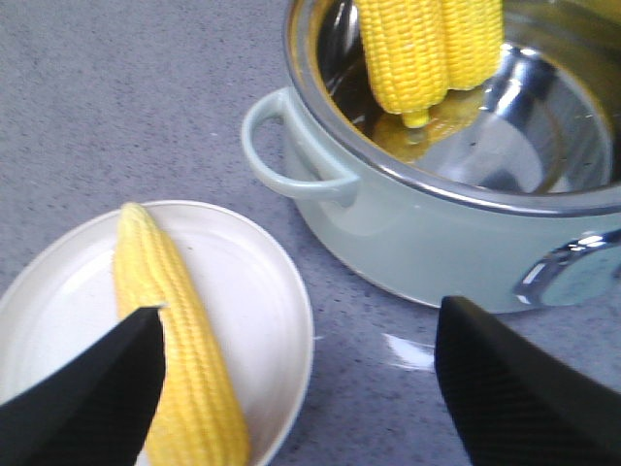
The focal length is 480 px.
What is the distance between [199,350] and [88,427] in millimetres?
195

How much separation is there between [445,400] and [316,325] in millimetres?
206

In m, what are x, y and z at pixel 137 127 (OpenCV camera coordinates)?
(-0.140, -0.073, 0.415)

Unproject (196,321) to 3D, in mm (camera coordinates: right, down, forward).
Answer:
(-60, 63, 277)

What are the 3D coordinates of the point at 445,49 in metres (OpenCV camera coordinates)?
(0.094, -0.105, 0.313)

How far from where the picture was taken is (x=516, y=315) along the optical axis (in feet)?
1.04

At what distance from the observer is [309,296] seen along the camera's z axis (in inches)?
12.95

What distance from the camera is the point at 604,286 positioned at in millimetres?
252

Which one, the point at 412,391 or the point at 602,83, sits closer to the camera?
the point at 412,391

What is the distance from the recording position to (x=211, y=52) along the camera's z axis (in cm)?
46.3

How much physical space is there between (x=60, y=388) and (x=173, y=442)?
0.18 m

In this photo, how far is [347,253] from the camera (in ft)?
0.96

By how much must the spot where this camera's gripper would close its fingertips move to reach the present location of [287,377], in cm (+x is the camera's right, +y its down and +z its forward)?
(-0.8, 6.7, 16.5)

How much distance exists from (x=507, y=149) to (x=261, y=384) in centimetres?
24.0

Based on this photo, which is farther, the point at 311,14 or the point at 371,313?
the point at 371,313

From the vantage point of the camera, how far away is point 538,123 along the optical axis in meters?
0.36

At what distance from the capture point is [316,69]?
26.0 cm

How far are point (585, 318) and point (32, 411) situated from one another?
331 mm

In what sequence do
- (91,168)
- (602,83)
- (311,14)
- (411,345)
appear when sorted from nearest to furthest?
(311,14), (411,345), (602,83), (91,168)

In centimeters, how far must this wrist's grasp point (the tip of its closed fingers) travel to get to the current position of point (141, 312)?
3.9

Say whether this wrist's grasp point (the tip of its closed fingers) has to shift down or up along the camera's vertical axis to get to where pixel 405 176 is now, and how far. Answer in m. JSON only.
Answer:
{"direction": "up", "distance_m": 0.046}

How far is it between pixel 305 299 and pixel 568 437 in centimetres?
23.6

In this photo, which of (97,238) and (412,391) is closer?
(412,391)

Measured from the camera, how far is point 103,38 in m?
0.48

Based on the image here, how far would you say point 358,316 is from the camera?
32.0cm

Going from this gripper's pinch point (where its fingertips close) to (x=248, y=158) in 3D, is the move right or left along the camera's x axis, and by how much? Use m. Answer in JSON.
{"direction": "left", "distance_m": 0.026}

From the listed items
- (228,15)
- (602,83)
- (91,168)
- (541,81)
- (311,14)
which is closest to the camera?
(311,14)
